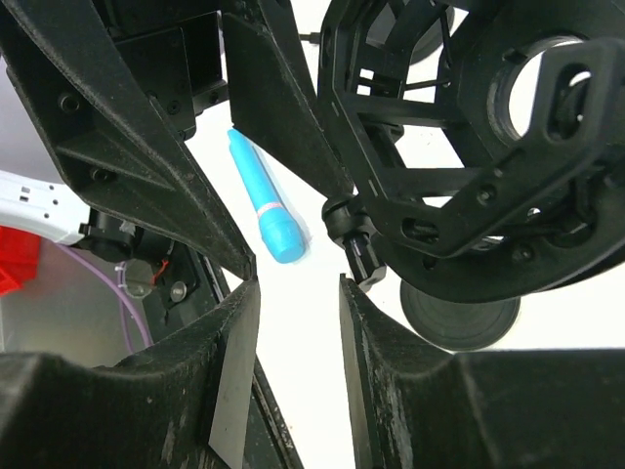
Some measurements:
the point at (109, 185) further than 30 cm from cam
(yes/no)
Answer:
No
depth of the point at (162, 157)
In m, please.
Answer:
That's 0.114 m.
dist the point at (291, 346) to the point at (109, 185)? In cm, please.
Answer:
About 33.9 cm apart.
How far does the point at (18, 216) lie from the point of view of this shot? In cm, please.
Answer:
About 40.9 cm.
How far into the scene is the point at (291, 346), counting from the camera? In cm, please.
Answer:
The point at (291, 346) sits about 44.9 cm away.
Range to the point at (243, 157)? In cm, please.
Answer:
The depth is 52.2 cm.
